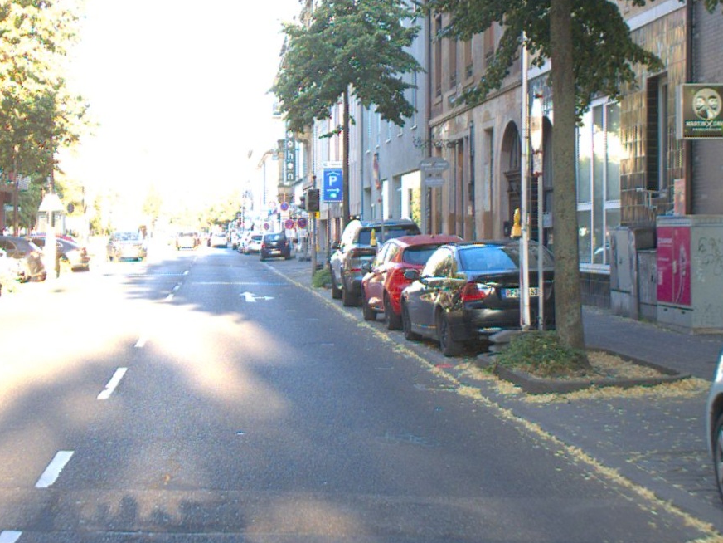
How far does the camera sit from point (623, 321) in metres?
20.8

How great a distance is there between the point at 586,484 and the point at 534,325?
22.1 feet

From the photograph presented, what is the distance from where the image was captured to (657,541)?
23.6ft

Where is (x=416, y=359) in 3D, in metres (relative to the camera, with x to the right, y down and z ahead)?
(0.70, 1.07, 17.35)

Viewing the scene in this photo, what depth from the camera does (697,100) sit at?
1820 centimetres

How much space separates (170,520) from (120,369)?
8.32m

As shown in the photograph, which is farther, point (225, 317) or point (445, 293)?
point (225, 317)

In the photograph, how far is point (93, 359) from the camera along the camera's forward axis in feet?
53.8

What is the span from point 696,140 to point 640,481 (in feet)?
39.1

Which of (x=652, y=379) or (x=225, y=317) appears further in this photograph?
(x=225, y=317)

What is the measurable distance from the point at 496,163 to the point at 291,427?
23.0 metres

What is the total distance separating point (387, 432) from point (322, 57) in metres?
27.1

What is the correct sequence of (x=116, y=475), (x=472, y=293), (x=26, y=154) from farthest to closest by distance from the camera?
1. (x=26, y=154)
2. (x=472, y=293)
3. (x=116, y=475)

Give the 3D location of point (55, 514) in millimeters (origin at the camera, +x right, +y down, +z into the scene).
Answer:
(-1683, 1272, 7293)

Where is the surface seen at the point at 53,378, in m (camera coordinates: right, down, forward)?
(-3.34, 1.11, 14.36)

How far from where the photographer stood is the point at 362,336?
2079 cm

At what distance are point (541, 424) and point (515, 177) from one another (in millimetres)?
21109

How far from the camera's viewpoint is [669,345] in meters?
16.8

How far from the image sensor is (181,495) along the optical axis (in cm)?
785

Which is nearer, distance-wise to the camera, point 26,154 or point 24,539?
point 24,539

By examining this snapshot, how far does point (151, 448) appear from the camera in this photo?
967cm

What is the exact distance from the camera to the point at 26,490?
801 cm

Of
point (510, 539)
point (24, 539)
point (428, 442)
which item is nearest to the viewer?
point (24, 539)
